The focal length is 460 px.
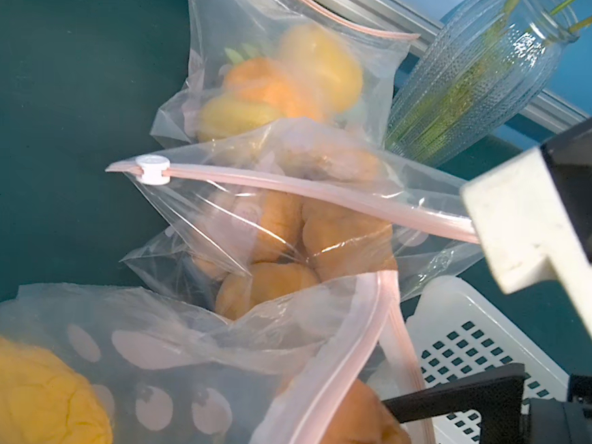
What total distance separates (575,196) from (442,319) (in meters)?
0.25

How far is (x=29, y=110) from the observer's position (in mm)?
319

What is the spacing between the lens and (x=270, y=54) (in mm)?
389

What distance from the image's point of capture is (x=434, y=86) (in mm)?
450

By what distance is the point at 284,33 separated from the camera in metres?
0.40

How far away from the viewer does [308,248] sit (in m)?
0.29

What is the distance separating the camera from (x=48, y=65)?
1.132ft

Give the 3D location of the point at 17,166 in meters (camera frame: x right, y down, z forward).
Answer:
(-0.183, -0.032, 0.295)

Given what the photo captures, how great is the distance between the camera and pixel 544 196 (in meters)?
0.11

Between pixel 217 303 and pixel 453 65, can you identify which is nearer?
pixel 217 303

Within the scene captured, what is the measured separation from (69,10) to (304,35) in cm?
18.8

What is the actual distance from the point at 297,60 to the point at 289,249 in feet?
0.56

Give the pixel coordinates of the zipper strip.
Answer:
(333, 374)

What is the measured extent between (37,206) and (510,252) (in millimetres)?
284

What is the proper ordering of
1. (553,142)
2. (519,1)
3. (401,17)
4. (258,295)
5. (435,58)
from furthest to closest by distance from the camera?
(401,17), (435,58), (519,1), (258,295), (553,142)

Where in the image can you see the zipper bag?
[157,432]

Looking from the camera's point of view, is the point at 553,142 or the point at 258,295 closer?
the point at 553,142

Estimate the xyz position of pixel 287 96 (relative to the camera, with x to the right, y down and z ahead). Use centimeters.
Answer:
(-0.9, -8.5, 36.7)

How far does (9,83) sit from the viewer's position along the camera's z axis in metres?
0.32
